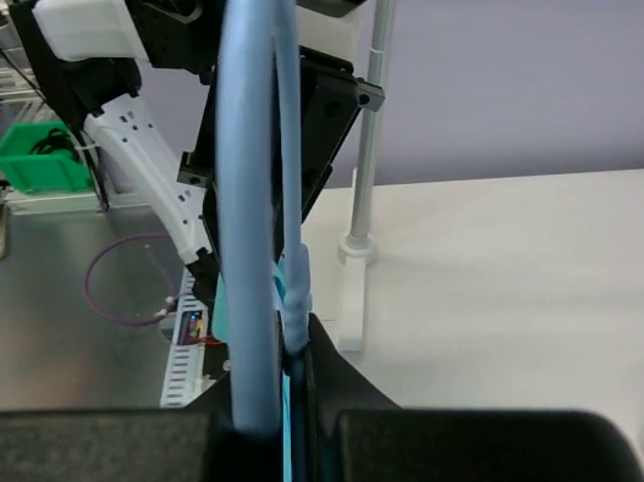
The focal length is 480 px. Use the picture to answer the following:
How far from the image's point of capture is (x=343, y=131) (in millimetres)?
223

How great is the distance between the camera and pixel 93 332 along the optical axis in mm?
649

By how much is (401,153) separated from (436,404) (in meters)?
0.456

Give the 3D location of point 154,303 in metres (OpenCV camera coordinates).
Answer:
(-0.244, 0.091, 0.682)

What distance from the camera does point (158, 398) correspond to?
0.577 metres

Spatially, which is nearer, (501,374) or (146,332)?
(501,374)

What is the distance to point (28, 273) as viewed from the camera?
730mm

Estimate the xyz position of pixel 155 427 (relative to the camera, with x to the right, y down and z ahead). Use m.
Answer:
(-0.011, 0.013, 0.032)

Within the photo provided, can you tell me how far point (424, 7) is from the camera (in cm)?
68.3

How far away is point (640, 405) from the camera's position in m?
0.557

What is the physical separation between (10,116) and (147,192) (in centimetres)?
88.0

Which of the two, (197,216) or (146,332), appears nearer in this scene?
(197,216)

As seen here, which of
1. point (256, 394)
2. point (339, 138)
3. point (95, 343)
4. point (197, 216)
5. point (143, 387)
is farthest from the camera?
point (95, 343)

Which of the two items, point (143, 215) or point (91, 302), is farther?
point (143, 215)

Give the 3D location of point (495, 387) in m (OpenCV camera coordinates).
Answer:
(0.208, 0.177, 0.577)

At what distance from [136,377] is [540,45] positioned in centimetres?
74.6

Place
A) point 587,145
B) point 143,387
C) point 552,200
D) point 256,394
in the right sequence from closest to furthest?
point 256,394 → point 143,387 → point 552,200 → point 587,145

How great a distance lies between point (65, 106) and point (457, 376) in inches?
21.32

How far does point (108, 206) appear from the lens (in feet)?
2.735

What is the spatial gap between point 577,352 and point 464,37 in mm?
467

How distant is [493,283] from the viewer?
69.1cm

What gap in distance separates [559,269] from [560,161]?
276mm

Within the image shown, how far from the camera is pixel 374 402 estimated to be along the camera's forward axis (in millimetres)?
76
